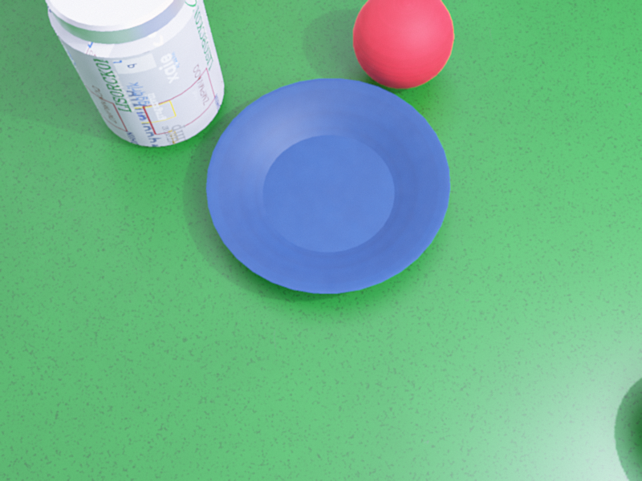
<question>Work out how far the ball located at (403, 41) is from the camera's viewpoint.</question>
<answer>46cm.</answer>
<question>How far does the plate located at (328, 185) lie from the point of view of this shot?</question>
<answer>48cm.</answer>
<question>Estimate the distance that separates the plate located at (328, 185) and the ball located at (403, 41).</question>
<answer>10cm.</answer>
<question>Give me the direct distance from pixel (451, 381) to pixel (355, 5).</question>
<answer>29cm.</answer>
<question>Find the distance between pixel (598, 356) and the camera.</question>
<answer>43cm.</answer>
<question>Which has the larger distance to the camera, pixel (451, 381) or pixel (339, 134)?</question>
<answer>Pixel (339, 134).</answer>
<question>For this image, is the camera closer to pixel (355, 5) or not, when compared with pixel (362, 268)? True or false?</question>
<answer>False.</answer>
